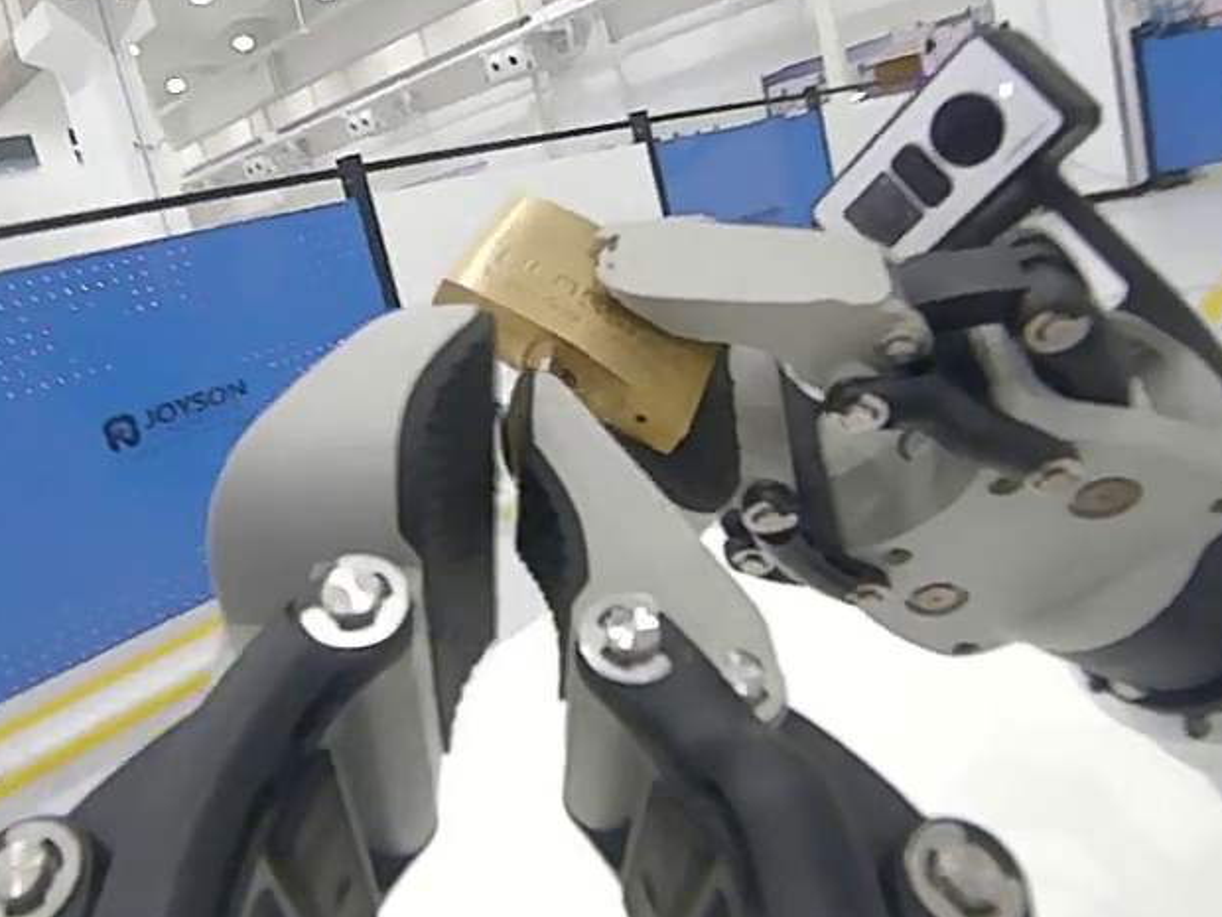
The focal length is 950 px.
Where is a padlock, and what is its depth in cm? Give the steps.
Pixel: (556, 302)
Edges: (482, 235), (697, 412)
Size in the image = sqrt((697 - 482)^2 + (412 - 235)^2) = 278 px
Physical size: about 4.5 cm
Distance = focal length * physical size / size in the image = 950 * 4.5 / 278 = 15.4 cm
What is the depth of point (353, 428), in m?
0.107
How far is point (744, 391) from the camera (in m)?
0.179
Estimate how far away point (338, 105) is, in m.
6.914
